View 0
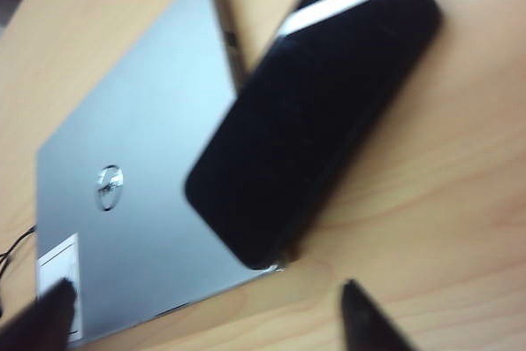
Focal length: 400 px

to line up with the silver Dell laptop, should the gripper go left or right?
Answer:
Left
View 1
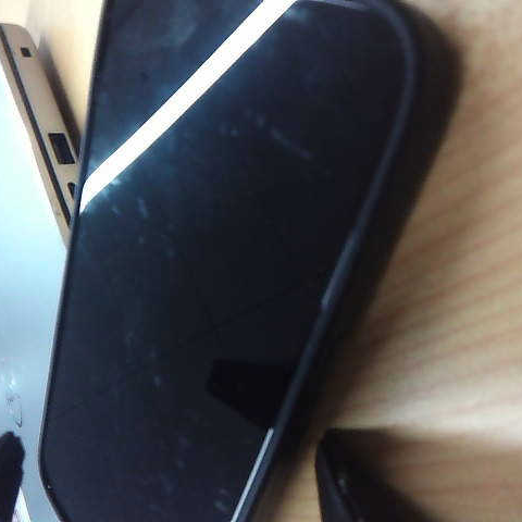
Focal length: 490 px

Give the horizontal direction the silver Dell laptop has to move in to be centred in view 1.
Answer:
Right
